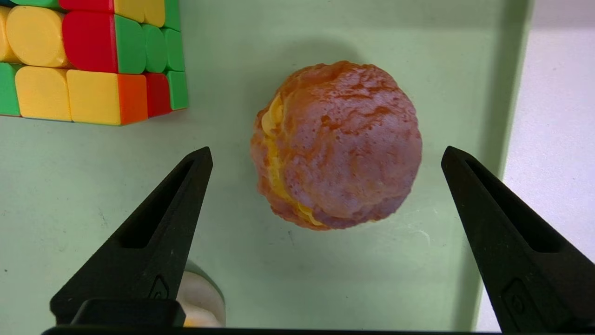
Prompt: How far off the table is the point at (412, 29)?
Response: 0.000 metres

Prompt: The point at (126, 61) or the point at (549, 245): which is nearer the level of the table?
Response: the point at (126, 61)

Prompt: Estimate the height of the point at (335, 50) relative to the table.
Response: 0.000 metres

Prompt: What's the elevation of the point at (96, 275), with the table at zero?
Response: 0.103 metres

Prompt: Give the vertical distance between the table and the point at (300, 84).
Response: 0.044 metres

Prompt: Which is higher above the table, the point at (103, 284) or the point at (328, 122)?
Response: the point at (103, 284)

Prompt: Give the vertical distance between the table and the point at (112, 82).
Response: 0.053 metres

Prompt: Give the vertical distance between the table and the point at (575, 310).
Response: 0.108 metres

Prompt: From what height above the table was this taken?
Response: 0.160 metres

